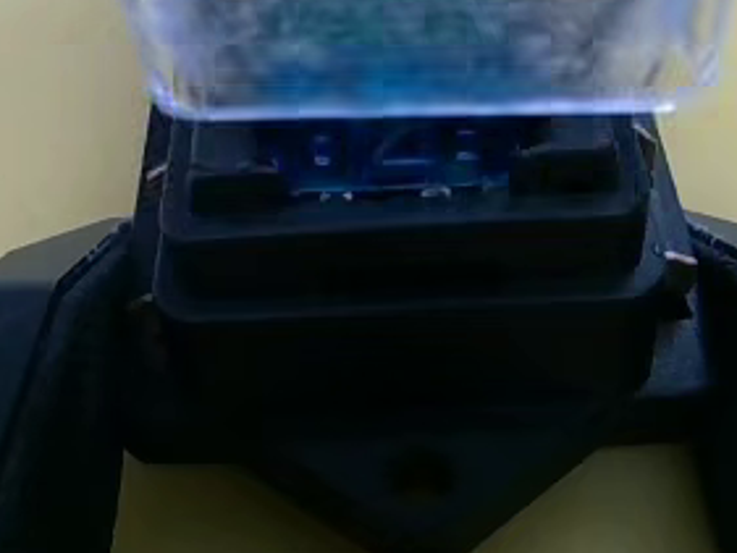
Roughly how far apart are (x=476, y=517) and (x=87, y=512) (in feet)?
0.09

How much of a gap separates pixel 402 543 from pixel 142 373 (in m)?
0.03

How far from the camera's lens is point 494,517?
0.258ft

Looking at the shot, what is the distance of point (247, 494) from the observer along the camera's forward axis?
94 mm

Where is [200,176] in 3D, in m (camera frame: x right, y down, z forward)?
(-0.012, -0.007, 0.075)

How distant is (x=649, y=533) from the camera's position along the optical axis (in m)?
0.09

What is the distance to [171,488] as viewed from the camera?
0.09 metres

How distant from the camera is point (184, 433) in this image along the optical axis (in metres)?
0.08

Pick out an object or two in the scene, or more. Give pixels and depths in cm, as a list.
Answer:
- fuse box (410, 245): 7.5 cm

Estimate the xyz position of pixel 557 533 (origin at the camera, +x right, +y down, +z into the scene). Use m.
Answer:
(0.016, 0.022, 0.092)

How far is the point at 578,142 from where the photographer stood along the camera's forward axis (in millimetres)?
75

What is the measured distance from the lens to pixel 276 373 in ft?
0.26

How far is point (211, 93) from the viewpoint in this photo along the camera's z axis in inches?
2.58

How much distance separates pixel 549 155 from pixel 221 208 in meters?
0.02

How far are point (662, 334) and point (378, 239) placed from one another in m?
0.03
